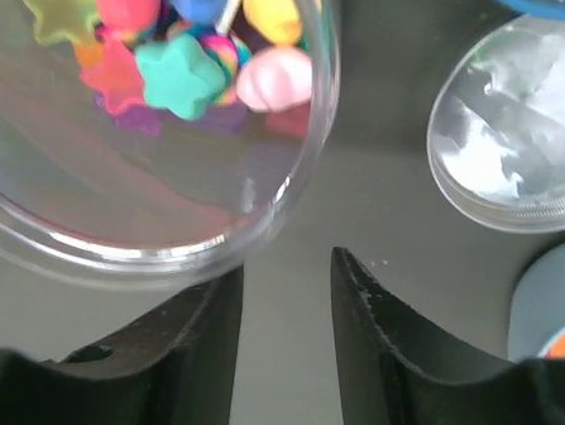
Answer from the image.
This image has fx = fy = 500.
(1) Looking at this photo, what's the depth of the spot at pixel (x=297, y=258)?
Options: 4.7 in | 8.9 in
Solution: 8.9 in
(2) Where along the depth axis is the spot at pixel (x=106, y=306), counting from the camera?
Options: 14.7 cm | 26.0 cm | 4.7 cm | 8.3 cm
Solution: 26.0 cm
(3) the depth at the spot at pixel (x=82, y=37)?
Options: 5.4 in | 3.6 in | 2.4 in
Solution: 5.4 in
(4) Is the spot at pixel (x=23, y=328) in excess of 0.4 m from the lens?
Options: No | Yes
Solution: No
